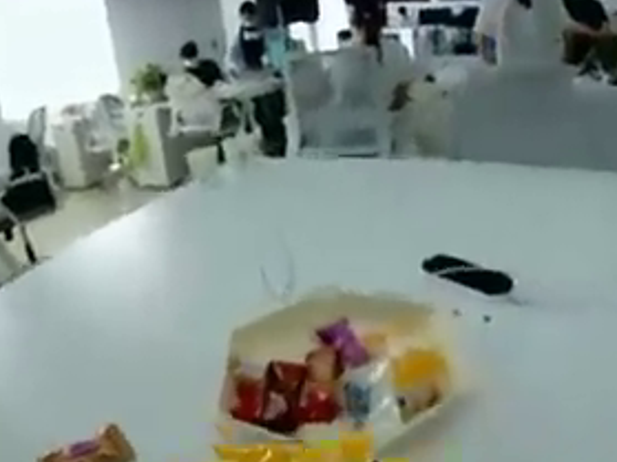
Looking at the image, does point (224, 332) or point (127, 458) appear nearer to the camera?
point (127, 458)

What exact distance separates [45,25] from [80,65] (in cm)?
68.6

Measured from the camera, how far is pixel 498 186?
0.82 metres

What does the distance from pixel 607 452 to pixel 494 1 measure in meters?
2.40

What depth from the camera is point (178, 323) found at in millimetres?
517

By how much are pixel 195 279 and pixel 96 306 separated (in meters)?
0.14

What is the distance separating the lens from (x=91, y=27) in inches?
192.41

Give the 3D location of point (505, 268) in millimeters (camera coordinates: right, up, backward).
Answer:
(243, -45, -542)

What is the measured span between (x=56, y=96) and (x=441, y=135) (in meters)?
4.46

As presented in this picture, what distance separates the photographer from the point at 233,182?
104.0 cm

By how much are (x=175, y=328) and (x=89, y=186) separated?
4.55m

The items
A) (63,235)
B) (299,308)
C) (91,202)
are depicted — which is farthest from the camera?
(91,202)

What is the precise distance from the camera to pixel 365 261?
1.990 feet

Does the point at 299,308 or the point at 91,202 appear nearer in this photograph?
the point at 299,308

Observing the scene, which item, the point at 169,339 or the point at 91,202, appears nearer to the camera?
the point at 169,339

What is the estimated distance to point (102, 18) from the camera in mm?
5004

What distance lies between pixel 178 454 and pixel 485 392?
258mm

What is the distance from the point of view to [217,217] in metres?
0.83

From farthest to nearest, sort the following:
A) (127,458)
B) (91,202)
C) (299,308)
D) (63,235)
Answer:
(91,202) > (63,235) > (299,308) > (127,458)

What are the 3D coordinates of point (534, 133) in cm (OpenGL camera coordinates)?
(50.6, 22.2, -95.1)

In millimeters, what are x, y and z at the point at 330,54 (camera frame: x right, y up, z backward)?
(106, 863, -2166)

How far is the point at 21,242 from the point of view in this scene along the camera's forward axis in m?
2.59

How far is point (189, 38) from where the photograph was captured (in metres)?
6.04
